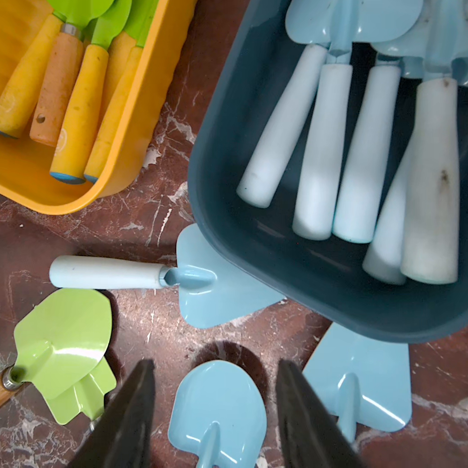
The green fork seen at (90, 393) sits 23.3cm from the gripper's fingertips.
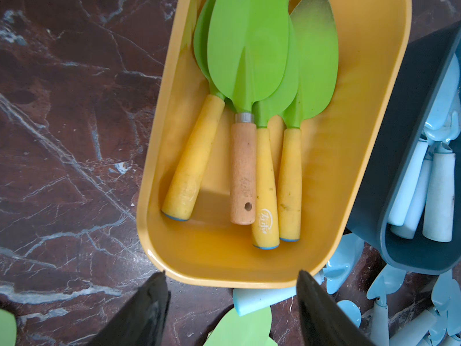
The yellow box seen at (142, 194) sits 6.7cm from the gripper's fingertips.
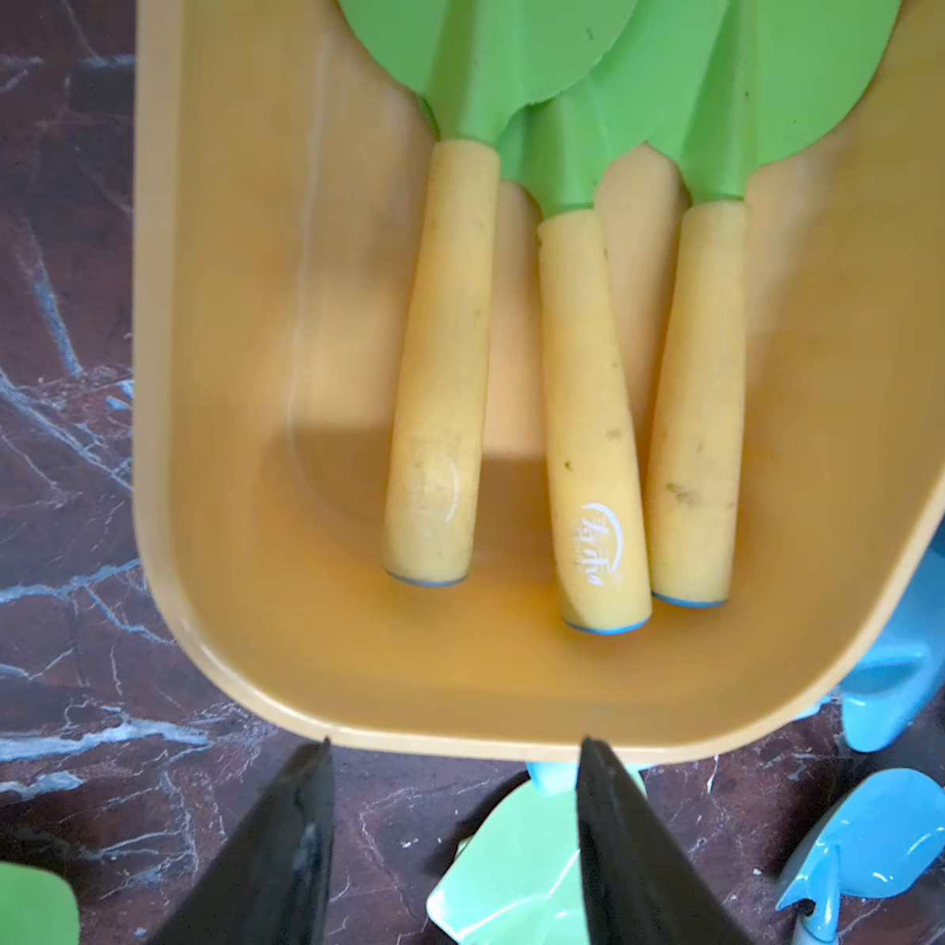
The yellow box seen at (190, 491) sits 6.9cm from the gripper's fingertips.
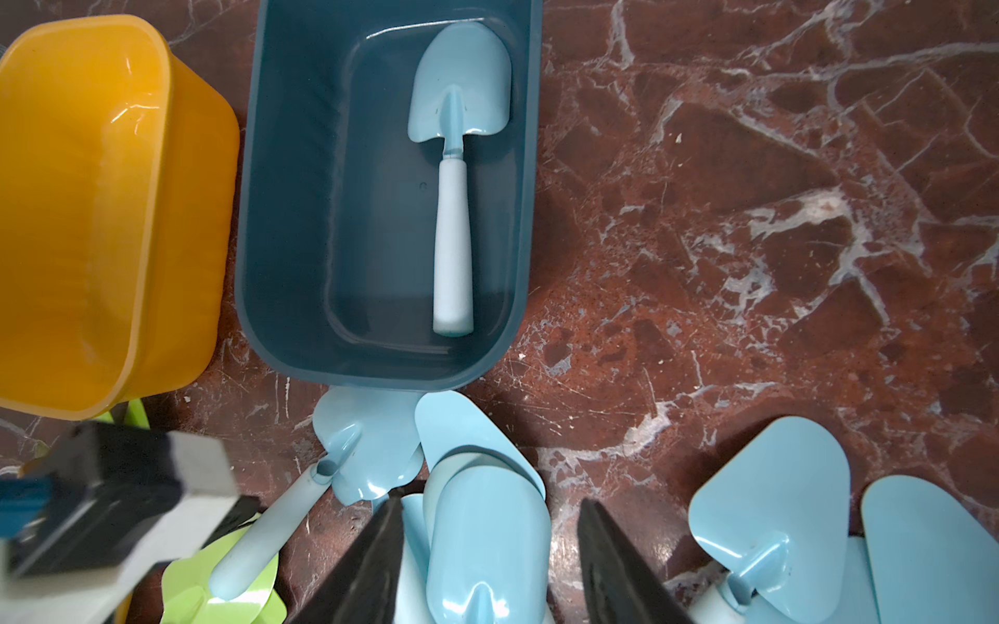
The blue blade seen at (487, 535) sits 12.8cm from the gripper's fingertips.
